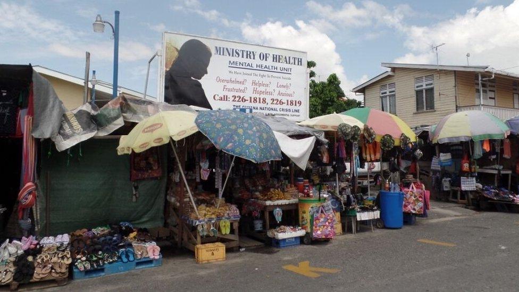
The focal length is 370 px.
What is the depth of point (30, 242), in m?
6.086
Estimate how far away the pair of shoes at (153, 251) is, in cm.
672.3
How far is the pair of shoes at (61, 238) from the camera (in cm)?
638.7
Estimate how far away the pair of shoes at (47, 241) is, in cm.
627.0
